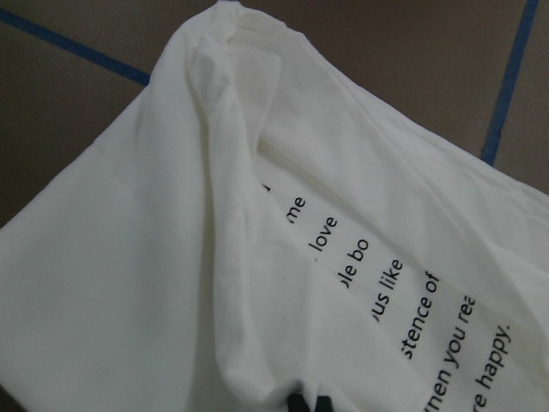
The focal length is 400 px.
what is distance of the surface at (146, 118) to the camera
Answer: The surface at (146, 118) appears at a camera distance of 22.5 cm.
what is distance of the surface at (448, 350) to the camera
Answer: The surface at (448, 350) appears at a camera distance of 21.8 cm.
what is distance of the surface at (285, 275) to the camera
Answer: The surface at (285, 275) appears at a camera distance of 20.0 cm.
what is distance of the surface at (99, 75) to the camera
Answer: The surface at (99, 75) appears at a camera distance of 28.5 cm.
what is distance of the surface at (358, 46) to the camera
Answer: The surface at (358, 46) appears at a camera distance of 31.2 cm.
